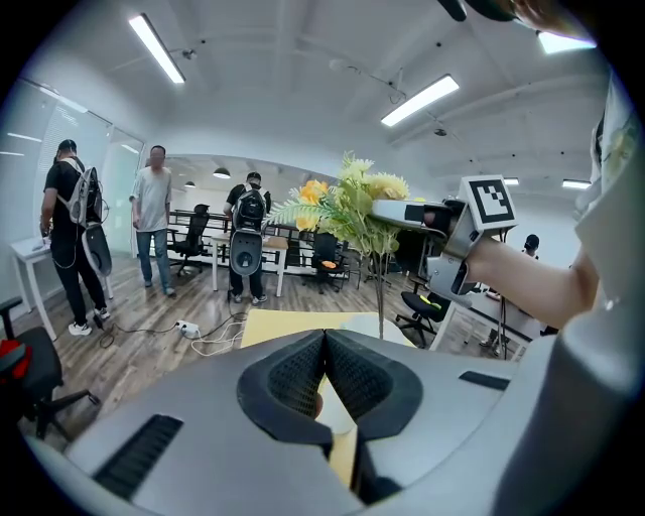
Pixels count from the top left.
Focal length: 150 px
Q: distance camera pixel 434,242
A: Around 0.17 m.
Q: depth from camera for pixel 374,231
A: Somewhere near 0.21 m.
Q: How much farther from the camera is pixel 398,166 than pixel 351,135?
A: About 0.62 m further away.
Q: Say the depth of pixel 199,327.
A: It's 1.28 m away.
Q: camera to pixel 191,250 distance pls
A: About 2.15 m.
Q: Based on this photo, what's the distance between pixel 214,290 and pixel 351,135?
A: Best guess: 4.26 m.
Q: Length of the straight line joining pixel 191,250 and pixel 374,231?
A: Somewhere around 3.02 m.
